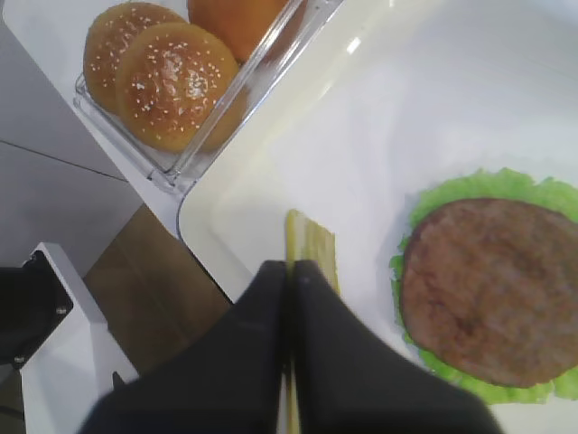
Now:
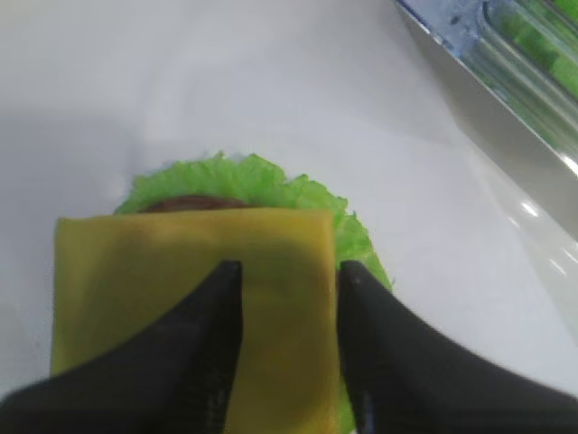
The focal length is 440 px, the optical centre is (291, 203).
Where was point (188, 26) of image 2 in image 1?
[439, 89]
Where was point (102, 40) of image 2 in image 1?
[380, 109]
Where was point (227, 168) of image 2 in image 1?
[485, 180]
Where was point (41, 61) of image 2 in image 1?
[341, 130]
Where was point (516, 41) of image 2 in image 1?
out of view
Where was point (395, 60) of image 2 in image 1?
out of view
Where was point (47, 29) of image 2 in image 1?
[343, 109]
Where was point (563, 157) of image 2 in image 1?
out of view
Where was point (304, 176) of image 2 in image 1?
[550, 179]
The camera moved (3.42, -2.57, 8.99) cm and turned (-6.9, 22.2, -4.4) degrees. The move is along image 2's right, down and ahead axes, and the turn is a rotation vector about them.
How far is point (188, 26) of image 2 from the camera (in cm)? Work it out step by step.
Same point in image 1: (439, 89)
Lens distortion: small
Without the rotation = (439, 89) rotated by (6.9, -22.2, 4.4) degrees = (275, 43)
Parallax in x = 275 - 188 = 87 px
Pixels from centre = 275 - 291 = -16 px
Depth = (focal length * move right - pixels from centre * move ahead) / parallax = (440 * 3.42 - (-16) * 8.99) / 87 = (1504.8 - (-143.84)) / 87 = 1648.64 / 87 = 18.9 cm
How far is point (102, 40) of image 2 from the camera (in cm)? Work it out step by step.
Same point in image 1: (380, 109)
Lens distortion: small
Without the rotation = (380, 109) rotated by (6.9, -22.2, 4.4) degrees = (217, 53)
Parallax in x = 217 - 102 = 115 px
Pixels from centre = 217 - 291 = -74 px
Depth = (focal length * move right - pixels from centre * move ahead) / parallax = (440 * 3.42 - (-74) * 8.99) / 115 = (1504.8 - (-665.26)) / 115 = 2170.06 / 115 = 18.9 cm
